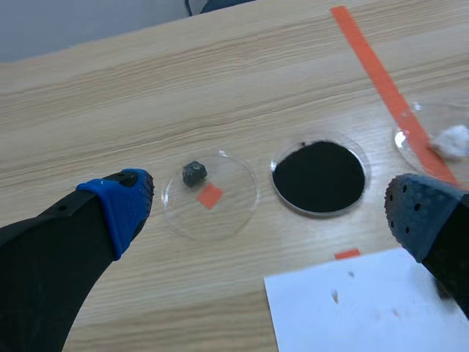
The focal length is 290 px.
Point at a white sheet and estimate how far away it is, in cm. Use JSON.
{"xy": [366, 301], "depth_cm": 21.7}
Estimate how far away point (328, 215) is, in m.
0.255
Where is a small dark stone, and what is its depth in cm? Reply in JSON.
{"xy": [194, 174], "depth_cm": 28.0}
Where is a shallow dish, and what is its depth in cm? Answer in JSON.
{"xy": [238, 206], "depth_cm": 27.2}
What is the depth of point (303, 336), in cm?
21.2
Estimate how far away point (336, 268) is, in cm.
23.2
